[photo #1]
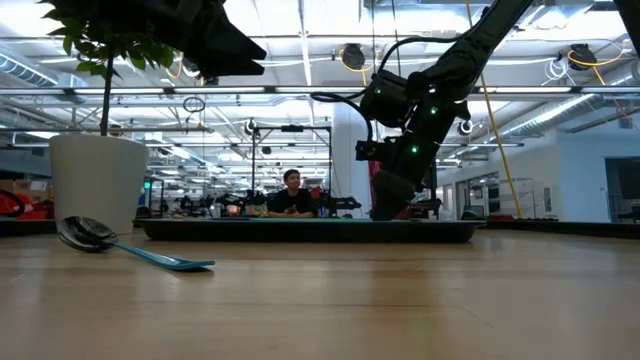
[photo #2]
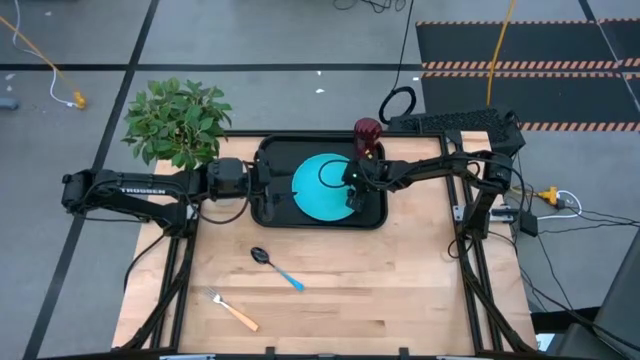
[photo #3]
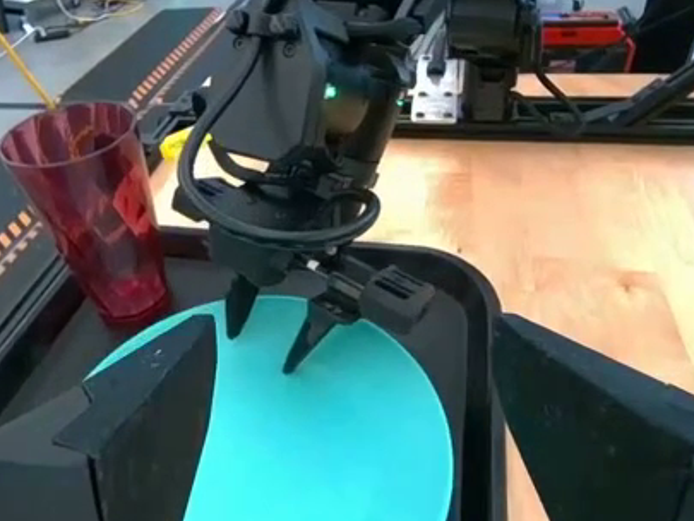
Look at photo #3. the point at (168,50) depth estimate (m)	3.156
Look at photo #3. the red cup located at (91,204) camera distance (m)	0.354
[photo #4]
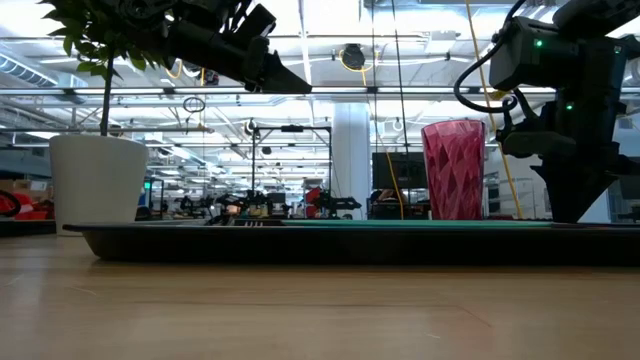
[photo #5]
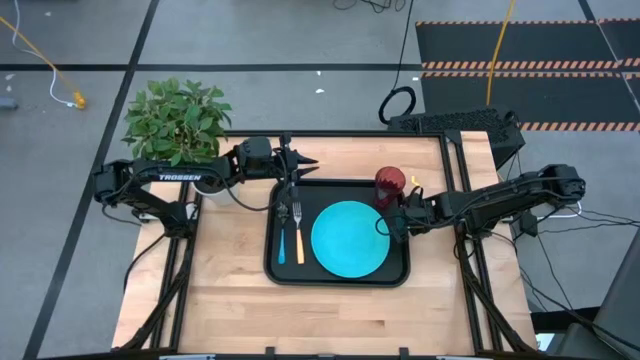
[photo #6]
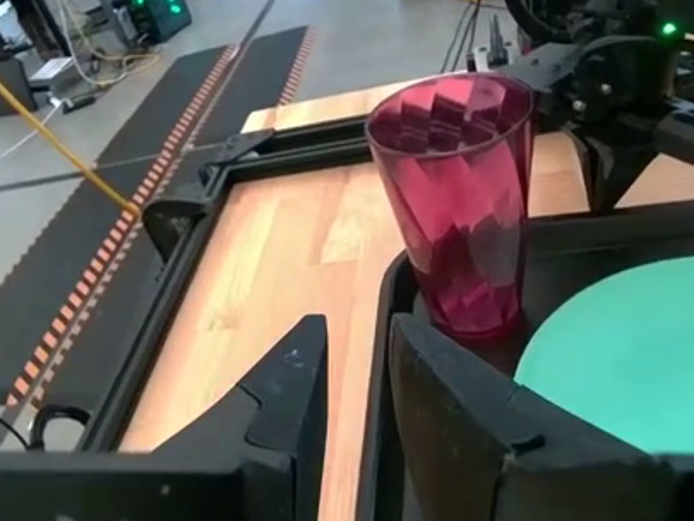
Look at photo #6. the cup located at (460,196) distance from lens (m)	0.298
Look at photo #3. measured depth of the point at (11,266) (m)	1.739
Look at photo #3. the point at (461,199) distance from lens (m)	0.535
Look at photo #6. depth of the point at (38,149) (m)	3.138
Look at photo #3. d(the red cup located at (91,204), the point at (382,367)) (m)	0.221
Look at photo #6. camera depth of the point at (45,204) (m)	2.586
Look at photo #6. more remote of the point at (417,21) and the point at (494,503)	point at (417,21)
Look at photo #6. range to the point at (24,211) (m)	2.574
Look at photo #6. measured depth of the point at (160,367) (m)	0.423
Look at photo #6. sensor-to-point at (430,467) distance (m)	0.082
